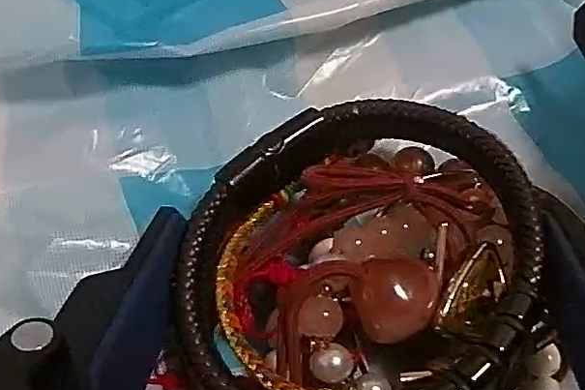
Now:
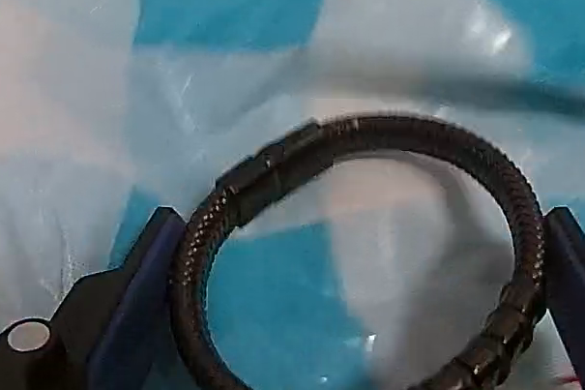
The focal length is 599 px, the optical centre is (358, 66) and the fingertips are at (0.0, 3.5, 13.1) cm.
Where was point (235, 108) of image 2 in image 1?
out of view
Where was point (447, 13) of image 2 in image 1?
[7, 6]
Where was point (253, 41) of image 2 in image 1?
out of view
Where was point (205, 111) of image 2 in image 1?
out of view
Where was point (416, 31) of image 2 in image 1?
out of view
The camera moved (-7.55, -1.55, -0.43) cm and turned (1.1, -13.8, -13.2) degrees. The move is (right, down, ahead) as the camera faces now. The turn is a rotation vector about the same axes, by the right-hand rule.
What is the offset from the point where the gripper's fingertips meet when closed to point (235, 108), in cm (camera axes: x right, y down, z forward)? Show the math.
Same point in image 1: out of view, so can't triangulate
Depth by eye ≈ 15.6 cm
Right of the camera = (x - centre x) · depth / focal length = (235 - 358) · 15.6 / 599 = -3.2 cm
Down from the camera = (y - centre y) · depth / focal length = (108 - 66) · 15.6 / 599 = 1.1 cm
Offset = (right, down, depth) - fingertips = (-3.2, 1.1, 15.6) - (0.0, 3.5, 13.1) = (-3.2, -2.4, 2.5) cm
Between the fingers? no
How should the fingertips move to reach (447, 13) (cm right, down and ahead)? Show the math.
Same point in image 1: (7, 6)
Lens distortion: too large to triangulate
Depth by eye ≈ 16.4 cm
Right of the camera = (x - centre x) · depth / focal length = (447 - 358) · 16.4 / 599 = 2.4 cm
Down from the camera = (y - centre y) · depth / focal length = (13 - 66) · 16.4 / 599 = -1.5 cm
Offset = (right, down, depth) - fingertips = (2.4, -1.5, 16.4) - (0.0, 3.5, 13.1) = (2.4, -5.0, 3.3) cm
Between the fingers? no
